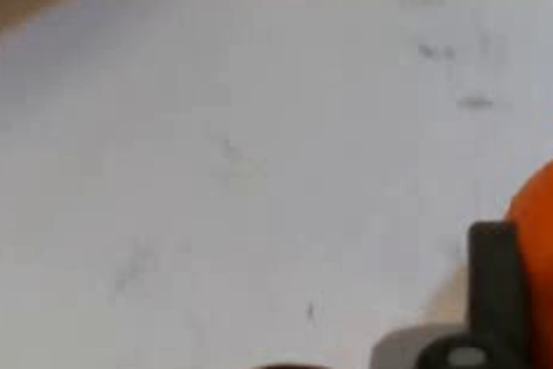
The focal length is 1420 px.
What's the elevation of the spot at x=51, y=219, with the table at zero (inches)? about 0.0 in
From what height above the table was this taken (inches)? about 10.6 in
